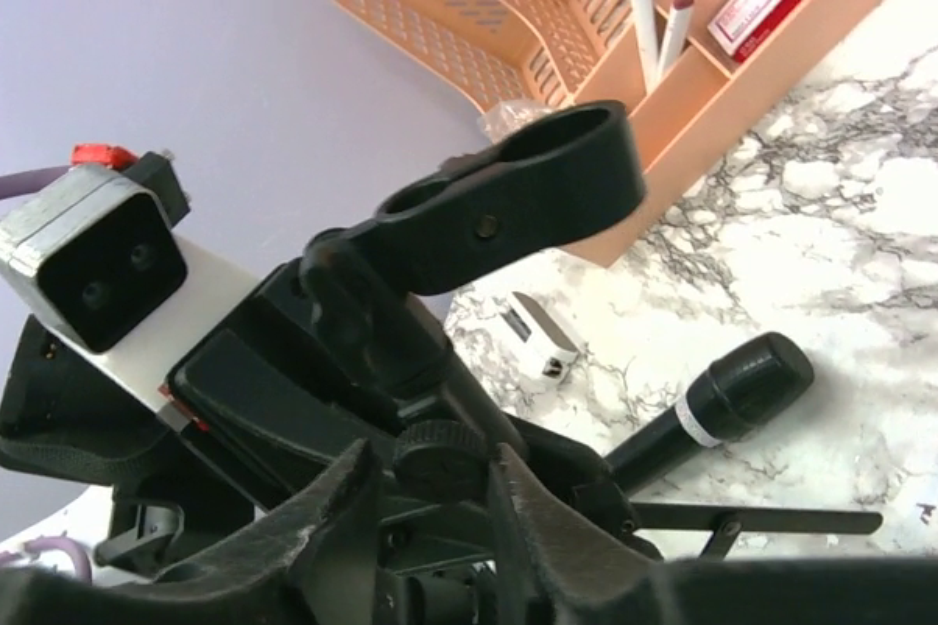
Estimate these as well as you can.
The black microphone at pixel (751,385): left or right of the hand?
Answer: Right
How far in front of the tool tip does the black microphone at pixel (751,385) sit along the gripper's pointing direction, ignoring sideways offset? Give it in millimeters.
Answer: Roughly 129 mm
